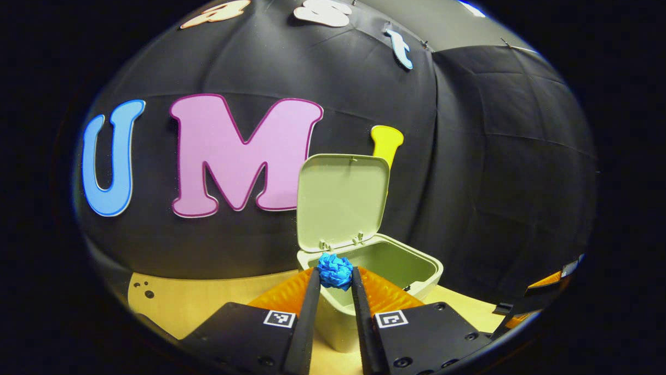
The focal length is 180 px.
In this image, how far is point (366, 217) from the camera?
342mm

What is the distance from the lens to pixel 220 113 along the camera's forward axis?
0.275 meters

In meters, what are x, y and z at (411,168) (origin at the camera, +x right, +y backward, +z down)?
(0.327, -0.680, -0.093)

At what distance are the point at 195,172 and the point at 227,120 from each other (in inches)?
5.34

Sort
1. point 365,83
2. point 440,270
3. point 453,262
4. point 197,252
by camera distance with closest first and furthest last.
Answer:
1. point 440,270
2. point 197,252
3. point 365,83
4. point 453,262

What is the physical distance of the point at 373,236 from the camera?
356 mm

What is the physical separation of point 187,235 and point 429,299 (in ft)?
2.342

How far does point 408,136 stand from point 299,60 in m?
0.509

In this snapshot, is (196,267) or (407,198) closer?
(196,267)

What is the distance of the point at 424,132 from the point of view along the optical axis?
697 millimetres

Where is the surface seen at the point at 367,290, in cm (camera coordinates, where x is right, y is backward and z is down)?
(2.2, -9.3, 7.5)

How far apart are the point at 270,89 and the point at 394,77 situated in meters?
0.495

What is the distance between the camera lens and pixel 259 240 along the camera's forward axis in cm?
40.6

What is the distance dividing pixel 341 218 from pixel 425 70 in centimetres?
97.9

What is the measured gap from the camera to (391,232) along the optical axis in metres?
0.708

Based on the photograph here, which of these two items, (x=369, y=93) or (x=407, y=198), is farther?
(x=407, y=198)

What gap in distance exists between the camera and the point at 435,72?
26.50 inches

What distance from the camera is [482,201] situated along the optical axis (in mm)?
579

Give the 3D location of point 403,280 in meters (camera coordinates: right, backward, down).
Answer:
(0.149, -0.301, 0.224)

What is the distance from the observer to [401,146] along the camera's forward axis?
616 mm

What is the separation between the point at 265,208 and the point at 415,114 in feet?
2.326

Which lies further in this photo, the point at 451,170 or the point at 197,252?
the point at 451,170

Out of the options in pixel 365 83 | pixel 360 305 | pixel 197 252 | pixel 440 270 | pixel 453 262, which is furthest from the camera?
pixel 453 262
